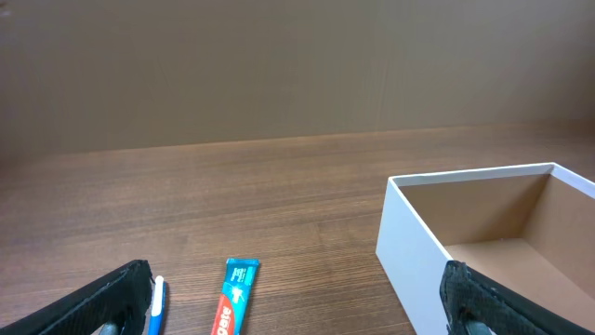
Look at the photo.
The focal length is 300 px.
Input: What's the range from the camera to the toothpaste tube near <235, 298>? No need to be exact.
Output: about 11 in
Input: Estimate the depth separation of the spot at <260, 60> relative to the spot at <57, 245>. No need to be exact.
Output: about 7 in
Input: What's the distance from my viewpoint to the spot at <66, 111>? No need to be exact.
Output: about 21 in
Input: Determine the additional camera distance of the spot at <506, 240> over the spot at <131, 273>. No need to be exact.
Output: about 11 in
